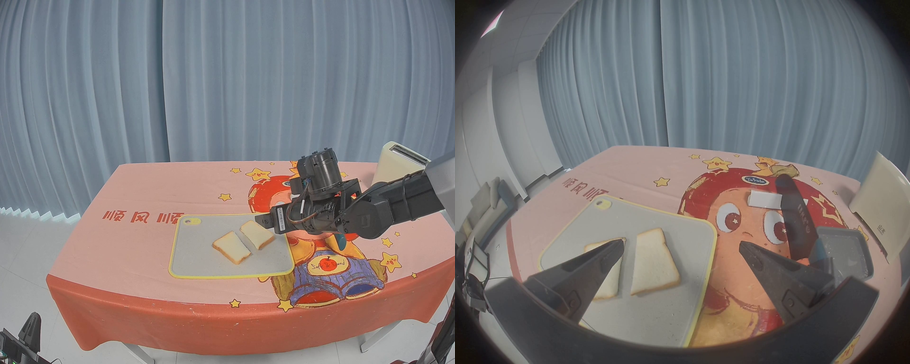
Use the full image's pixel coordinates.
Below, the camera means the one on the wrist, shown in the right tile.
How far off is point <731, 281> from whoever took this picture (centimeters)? around 11.1cm
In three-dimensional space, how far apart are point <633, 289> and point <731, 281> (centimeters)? around 11.0cm
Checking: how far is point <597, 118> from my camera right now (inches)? around 45.0in
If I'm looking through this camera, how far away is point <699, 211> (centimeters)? around 20.3cm
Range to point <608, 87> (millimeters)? around 896mm
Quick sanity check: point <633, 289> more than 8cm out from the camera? yes
